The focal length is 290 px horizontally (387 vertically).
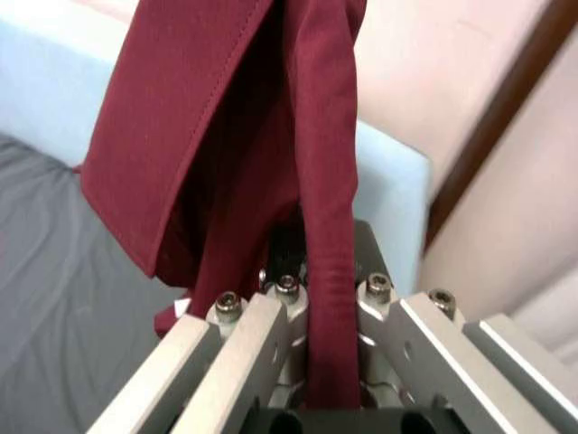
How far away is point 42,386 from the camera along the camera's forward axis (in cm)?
55.0

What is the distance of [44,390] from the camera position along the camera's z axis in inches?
21.62

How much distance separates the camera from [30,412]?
1.797 feet

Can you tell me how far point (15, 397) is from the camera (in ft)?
1.809

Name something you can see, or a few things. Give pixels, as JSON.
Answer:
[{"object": "shirt", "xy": [208, 136]}]
